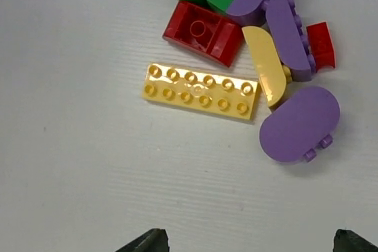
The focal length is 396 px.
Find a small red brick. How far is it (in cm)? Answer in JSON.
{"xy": [321, 45], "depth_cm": 29.7}
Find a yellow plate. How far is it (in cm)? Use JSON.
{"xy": [202, 91], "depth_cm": 32.0}
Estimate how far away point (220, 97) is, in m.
0.32
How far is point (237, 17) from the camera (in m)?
0.29
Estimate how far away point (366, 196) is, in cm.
30.2
